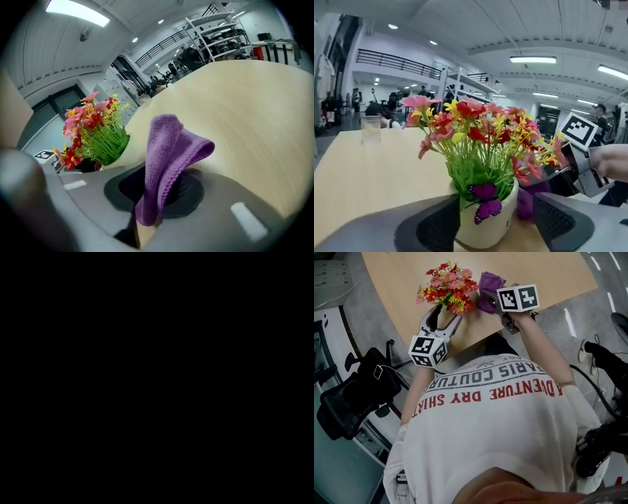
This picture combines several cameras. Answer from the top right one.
**How do point 471,205 and point 516,221 compare, which is closer to the camera? Format: JSON**
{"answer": "point 471,205"}

**Which sits closer to the camera, point 465,212 or point 573,140, in this frame? Format: JSON**
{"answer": "point 465,212"}

**Point 502,104 is less than 10000 mm from camera, true? Format: JSON**
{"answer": true}

**Length of the straight line joining point 465,212 and point 573,140 in mm? Roughly is fine. Format: JSON**
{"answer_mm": 200}

**From this vantage point, how far off is point 551,189 in mm? Roughly is fine. Format: JSON**
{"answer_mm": 141}

